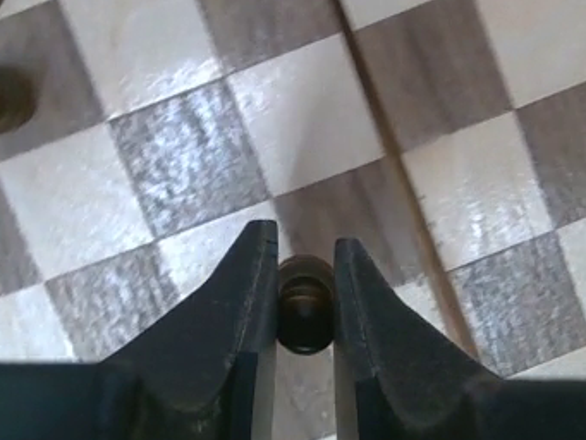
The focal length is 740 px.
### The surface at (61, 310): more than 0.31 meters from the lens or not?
nope

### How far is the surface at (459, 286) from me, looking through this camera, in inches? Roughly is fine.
7 inches

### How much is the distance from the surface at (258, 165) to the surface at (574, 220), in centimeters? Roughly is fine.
8 centimeters

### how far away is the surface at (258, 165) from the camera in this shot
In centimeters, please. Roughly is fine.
18 centimeters

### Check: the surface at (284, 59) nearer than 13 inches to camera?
yep

